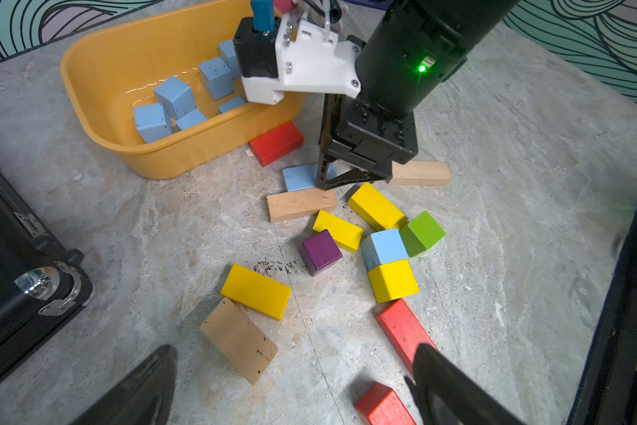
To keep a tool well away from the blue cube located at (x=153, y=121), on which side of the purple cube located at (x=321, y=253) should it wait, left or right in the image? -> right
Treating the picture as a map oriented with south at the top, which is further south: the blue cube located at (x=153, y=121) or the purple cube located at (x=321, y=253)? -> the blue cube
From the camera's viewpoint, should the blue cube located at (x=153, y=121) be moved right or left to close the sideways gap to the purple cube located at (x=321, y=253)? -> right
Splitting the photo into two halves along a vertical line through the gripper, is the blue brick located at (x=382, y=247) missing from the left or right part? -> left
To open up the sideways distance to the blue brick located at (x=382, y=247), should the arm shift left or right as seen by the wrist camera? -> left
